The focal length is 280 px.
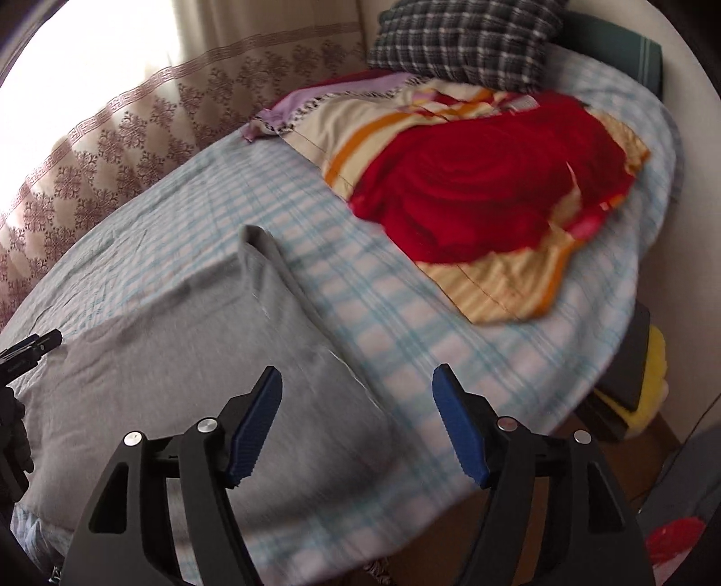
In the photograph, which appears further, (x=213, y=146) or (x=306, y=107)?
(x=213, y=146)

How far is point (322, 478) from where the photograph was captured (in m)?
0.122

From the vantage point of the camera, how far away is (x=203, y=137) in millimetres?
708

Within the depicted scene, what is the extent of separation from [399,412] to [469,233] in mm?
124

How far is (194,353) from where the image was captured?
8.39 inches

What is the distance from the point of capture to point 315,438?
138 millimetres

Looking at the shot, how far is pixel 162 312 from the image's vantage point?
249 millimetres

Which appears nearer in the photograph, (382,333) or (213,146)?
(382,333)

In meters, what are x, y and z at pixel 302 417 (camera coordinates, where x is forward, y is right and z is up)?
(0.148, -0.032, -0.069)

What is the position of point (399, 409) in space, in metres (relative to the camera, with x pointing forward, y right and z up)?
(0.139, 0.023, -0.059)

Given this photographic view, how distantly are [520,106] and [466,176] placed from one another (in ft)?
0.691

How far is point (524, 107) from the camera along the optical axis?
0.792 ft

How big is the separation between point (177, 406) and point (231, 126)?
0.920 meters

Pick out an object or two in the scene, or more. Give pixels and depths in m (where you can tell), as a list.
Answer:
- pants (180, 360): 0.211 m
- dark plaid pillow (464, 40)
- sheet (450, 360)

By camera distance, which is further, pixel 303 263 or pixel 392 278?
pixel 303 263

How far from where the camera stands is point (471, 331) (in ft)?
0.520

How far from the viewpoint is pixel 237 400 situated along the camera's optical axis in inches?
3.35

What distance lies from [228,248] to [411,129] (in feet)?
0.810
